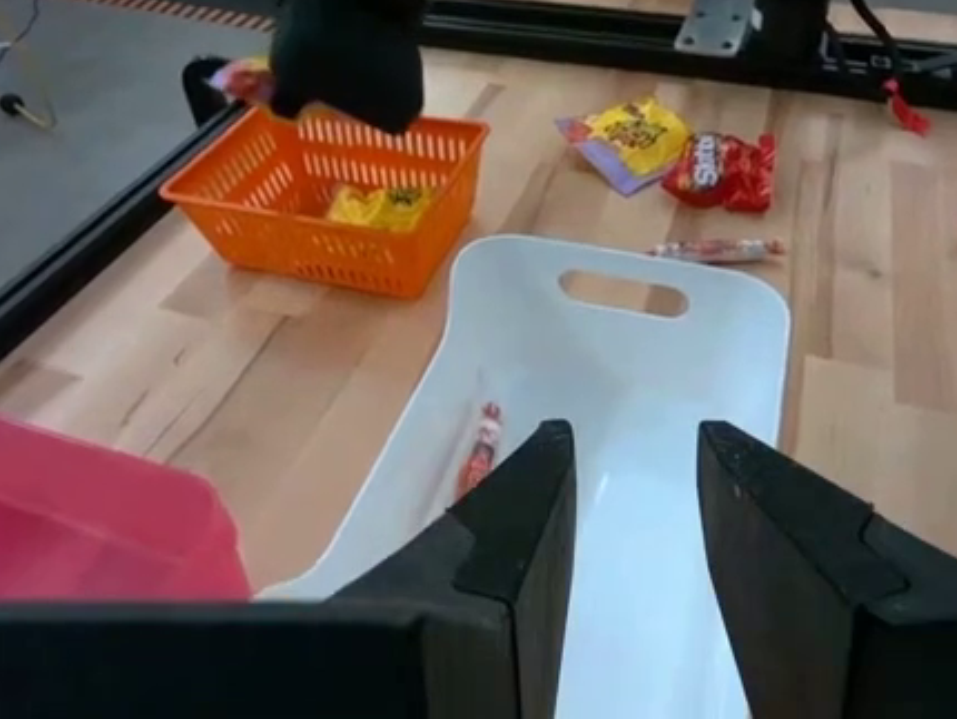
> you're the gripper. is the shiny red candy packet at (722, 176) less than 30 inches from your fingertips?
Yes.
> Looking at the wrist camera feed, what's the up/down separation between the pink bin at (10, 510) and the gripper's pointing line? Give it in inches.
5.0 inches down.
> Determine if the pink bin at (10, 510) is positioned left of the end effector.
Yes.
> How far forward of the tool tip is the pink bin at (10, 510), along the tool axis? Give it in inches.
About 6.6 inches.
